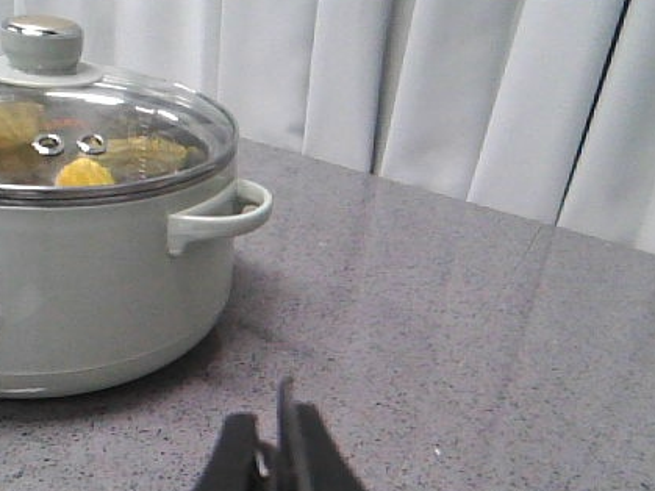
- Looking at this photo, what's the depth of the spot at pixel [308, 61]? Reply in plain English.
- 83.8 centimeters.
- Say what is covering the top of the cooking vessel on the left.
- a clear lid
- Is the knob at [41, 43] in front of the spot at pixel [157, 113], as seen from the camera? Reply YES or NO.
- YES
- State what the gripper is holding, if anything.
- nothing
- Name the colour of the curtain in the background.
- The curtain is a pale greyish white.
